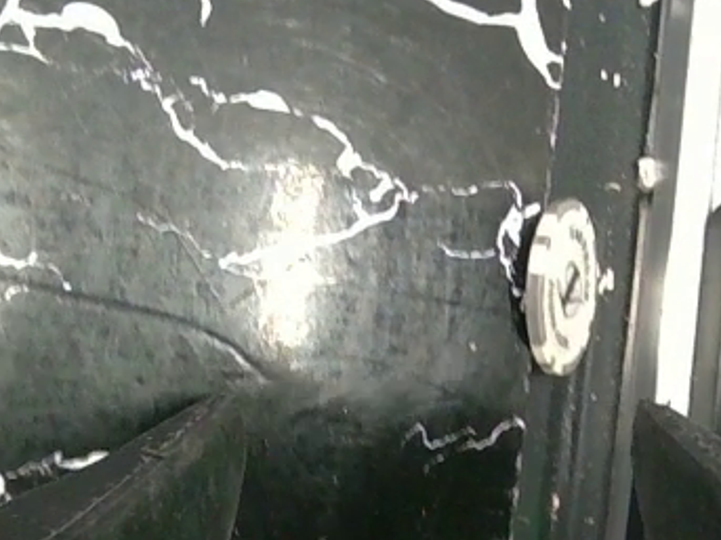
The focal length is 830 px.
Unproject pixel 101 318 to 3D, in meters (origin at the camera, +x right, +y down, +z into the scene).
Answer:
(-0.045, 0.009, 0.149)

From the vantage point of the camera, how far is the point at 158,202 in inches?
6.05

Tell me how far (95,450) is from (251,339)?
3.3 cm

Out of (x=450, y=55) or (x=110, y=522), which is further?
(x=450, y=55)

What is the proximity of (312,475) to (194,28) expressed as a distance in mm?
87

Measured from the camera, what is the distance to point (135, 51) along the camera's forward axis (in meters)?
0.154

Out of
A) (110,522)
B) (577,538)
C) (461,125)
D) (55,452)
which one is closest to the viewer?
(110,522)

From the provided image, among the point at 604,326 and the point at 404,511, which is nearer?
the point at 404,511

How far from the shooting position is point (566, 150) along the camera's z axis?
19.9cm

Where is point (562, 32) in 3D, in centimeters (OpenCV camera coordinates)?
(4.5, -5.3, 18.4)

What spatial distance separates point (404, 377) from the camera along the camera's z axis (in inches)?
6.56

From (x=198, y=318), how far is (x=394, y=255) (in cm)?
4.0

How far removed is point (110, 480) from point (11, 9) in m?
0.088

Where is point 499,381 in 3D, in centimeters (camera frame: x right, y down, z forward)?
(3.0, 2.4, 17.3)

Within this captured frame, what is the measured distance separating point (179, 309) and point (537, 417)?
0.088 m

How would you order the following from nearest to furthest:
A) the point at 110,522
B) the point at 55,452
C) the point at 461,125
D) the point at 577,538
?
the point at 110,522, the point at 55,452, the point at 461,125, the point at 577,538

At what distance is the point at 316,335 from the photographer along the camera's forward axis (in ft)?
0.529

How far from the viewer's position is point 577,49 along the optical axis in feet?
0.669

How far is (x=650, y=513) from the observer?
0.414 ft

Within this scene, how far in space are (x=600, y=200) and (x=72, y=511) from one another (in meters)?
0.151

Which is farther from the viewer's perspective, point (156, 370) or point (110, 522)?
point (156, 370)

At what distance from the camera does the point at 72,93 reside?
0.493 feet

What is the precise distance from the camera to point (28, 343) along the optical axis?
0.476ft
